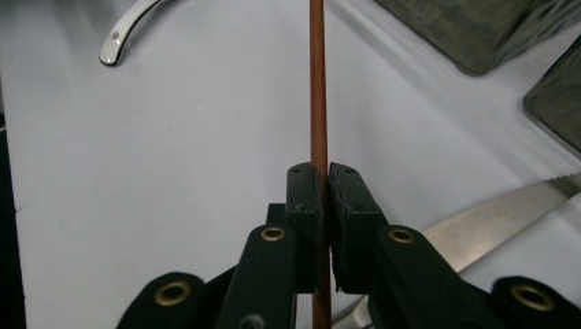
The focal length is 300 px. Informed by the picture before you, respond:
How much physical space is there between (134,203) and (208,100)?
2.94 inches

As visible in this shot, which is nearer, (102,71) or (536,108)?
(536,108)

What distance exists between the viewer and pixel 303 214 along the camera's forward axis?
7.4 cm

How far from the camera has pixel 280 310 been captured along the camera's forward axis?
0.161ft

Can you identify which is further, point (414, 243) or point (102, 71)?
point (102, 71)

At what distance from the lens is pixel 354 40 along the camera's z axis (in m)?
0.197

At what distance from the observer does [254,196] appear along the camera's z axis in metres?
0.153

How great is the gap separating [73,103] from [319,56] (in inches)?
6.99

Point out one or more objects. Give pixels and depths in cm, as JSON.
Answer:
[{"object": "metal knife", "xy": [493, 220], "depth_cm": 13.0}, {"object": "reddish-brown chopstick", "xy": [317, 76], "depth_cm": 11.7}]

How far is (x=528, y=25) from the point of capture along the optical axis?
0.149 metres

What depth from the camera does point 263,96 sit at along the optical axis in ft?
0.603

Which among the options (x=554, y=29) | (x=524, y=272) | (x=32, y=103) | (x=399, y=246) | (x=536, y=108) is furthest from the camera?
(x=32, y=103)

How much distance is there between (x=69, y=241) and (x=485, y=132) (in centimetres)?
22.5

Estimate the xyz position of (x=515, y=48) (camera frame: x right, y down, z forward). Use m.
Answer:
(0.127, -0.065, 0.165)

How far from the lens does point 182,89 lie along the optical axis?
195 mm

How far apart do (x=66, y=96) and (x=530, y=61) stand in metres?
0.299

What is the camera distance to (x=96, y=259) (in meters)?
0.147

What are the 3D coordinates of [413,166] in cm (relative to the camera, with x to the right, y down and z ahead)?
(6.3, 0.1, 15.1)
